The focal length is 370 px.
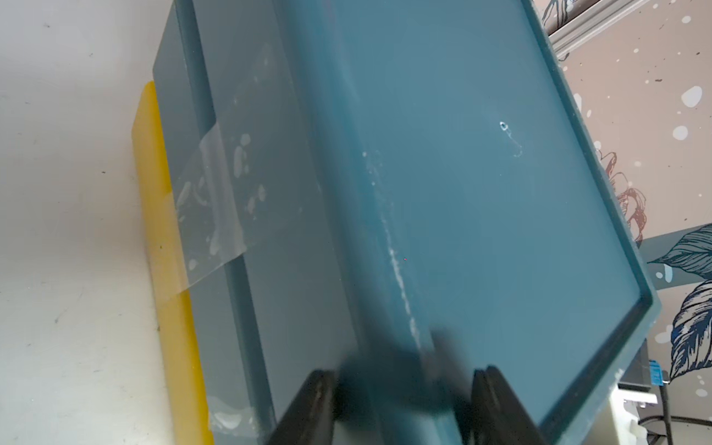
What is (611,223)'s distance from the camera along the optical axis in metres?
0.188

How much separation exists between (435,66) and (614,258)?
135 millimetres

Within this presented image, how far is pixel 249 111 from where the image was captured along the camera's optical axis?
124 millimetres

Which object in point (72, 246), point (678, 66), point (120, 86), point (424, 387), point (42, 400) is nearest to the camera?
point (424, 387)

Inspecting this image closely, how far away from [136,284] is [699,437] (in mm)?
833

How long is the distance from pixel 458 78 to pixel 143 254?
0.233 metres

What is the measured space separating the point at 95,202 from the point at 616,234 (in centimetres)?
31.8

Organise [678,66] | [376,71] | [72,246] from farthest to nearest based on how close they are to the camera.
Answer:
[678,66]
[72,246]
[376,71]

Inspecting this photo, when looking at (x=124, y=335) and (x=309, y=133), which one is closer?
(x=309, y=133)

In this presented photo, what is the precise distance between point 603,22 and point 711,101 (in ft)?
0.821

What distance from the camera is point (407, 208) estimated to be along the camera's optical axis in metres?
0.111

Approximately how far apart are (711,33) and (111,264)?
0.868 m

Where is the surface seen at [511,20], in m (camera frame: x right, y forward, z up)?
(0.091, 0.195, 0.111)

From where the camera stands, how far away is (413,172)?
0.117m

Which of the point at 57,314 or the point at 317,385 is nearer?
the point at 317,385

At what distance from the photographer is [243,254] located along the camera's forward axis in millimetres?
139

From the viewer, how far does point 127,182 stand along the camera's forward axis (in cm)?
27.6

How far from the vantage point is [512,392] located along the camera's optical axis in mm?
84

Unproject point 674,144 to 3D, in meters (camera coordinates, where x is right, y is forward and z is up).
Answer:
(0.572, 0.582, 0.129)

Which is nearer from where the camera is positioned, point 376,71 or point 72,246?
point 376,71

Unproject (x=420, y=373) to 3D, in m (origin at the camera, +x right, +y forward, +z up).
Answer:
(0.015, 0.083, -0.030)

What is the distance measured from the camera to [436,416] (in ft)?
0.273

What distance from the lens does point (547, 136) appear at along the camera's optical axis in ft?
0.589
